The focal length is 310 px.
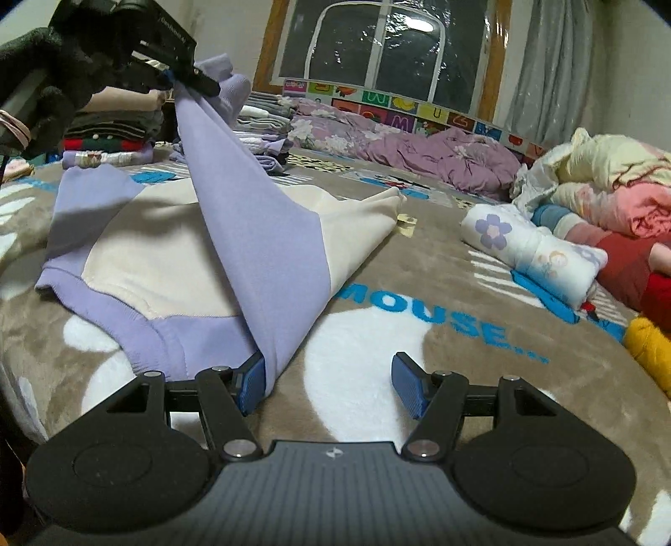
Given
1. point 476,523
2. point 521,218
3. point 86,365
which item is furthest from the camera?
point 521,218

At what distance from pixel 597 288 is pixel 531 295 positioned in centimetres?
28.7

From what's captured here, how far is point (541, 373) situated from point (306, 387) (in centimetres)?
16.2

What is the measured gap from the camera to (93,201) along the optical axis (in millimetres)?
288

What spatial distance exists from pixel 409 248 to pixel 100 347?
312mm

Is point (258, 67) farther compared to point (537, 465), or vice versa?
point (258, 67)

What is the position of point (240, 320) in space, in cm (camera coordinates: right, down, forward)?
(-5.2, 2.0, 17.3)

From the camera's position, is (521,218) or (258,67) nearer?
(521,218)

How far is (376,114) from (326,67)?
455mm

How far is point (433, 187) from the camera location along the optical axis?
102.1cm

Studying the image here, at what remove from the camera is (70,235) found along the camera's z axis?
211 millimetres

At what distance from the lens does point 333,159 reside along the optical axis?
110.8 centimetres

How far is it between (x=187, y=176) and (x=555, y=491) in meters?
0.574

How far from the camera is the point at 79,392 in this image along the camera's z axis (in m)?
0.111

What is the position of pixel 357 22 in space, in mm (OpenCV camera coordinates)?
(156, -1605, 1417)

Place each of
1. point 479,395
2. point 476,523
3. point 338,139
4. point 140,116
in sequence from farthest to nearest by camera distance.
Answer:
point 338,139
point 140,116
point 479,395
point 476,523

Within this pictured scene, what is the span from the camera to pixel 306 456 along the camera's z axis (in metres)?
0.055

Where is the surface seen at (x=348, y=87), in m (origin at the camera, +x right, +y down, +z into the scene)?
(0.098, -1.163, 1.588)

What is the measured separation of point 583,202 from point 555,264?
480 millimetres

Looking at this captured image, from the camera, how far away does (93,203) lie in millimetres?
280

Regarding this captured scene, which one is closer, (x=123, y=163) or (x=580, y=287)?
(x=580, y=287)

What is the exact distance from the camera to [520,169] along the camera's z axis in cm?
124.6

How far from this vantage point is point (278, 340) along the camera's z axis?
0.156 meters
